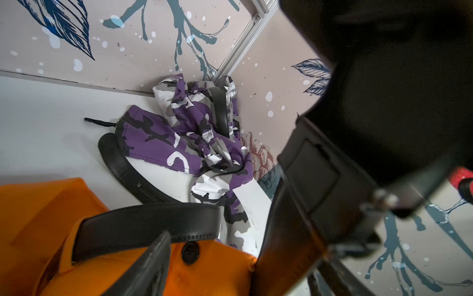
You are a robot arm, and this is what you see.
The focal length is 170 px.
From the end effector fingertips to the lilac garment at (175, 139) it is 41.3 cm.
